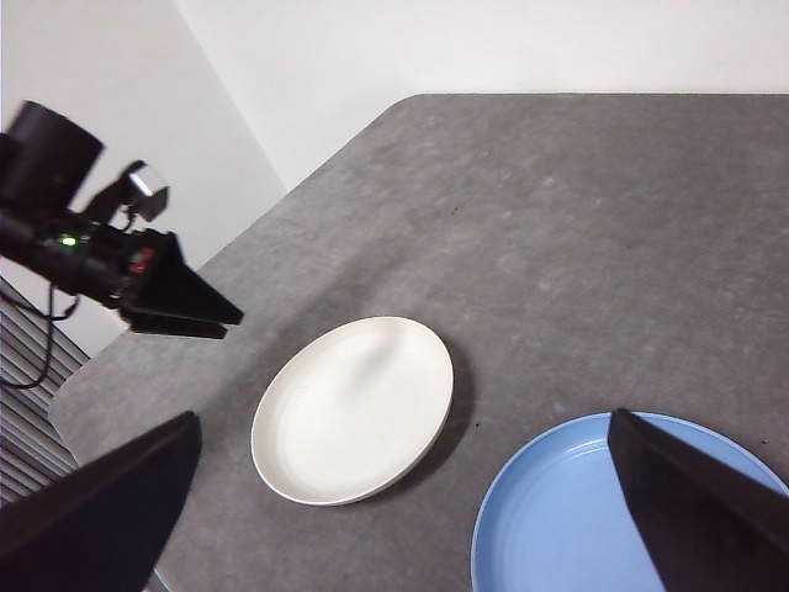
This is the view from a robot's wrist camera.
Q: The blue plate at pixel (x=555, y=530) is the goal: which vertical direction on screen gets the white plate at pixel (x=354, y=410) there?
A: down
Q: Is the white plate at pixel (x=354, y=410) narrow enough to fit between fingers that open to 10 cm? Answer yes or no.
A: no
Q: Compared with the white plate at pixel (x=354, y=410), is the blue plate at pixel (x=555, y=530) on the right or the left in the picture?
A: right
